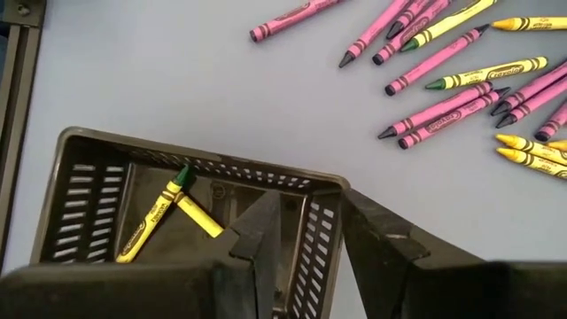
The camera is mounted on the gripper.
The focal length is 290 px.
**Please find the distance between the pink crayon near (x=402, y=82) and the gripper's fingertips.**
roughly 14.2 centimeters

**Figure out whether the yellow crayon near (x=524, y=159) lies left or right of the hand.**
right

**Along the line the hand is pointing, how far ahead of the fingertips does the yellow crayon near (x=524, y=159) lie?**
roughly 9.8 centimeters

